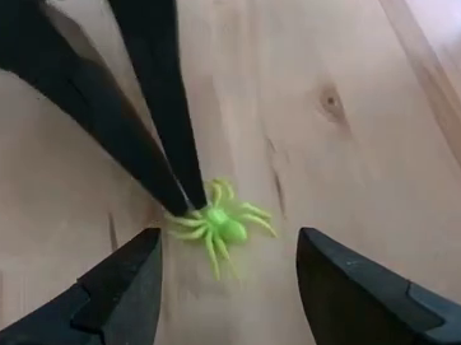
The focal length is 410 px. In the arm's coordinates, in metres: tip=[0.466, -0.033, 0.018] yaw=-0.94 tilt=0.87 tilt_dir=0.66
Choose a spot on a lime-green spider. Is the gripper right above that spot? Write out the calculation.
Lime-green spider: at (215, 223)
Spot straight below the gripper: (237, 272)
Offset right in the picture ≈ -0.005 m
Offset up in the picture ≈ 0.015 m
Picture right, in the arm's axes = (cos(yaw), sin(yaw)) = (cos(-0.94), sin(-0.94)) = (0.590, -0.808)
Picture up, in the arm's axes = (-sin(yaw), cos(yaw)) = (0.808, 0.590)
Move = offset right × picture right + offset up × picture up = -0.005 × (0.590, -0.808) + 0.015 × (0.808, 0.590) = (0.009, 0.013) m
Goal = tip + move = (0.466, -0.033) + (0.009, 0.013) = (0.475, -0.020) m
Distance to move = √(0.009² + 0.013²) = 0.016 m
Lined up (within 0.02 m)? 0.016 < 0.02, so yes
